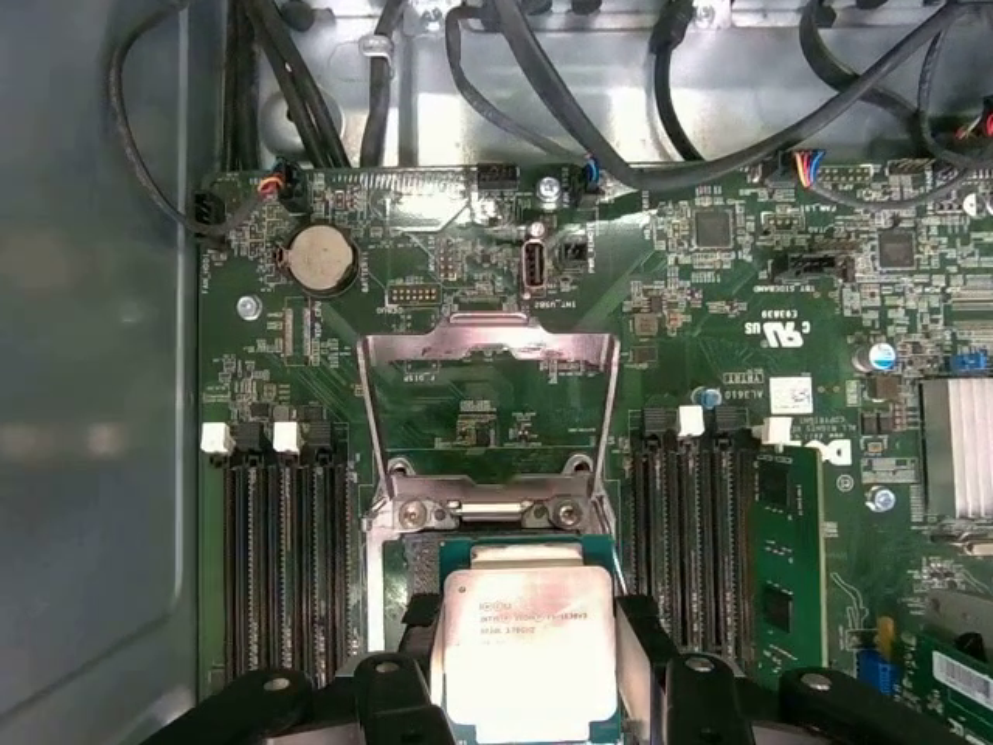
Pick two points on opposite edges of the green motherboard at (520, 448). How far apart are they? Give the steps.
Actual size ~ 20.9 cm
Edge pixels: (233, 443), (923, 456)
Apparent size = sqrt((923 - 233)**2 + (456 - 443)**2) = 690 px
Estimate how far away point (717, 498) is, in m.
0.186
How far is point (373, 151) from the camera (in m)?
0.209
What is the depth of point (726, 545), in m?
0.185
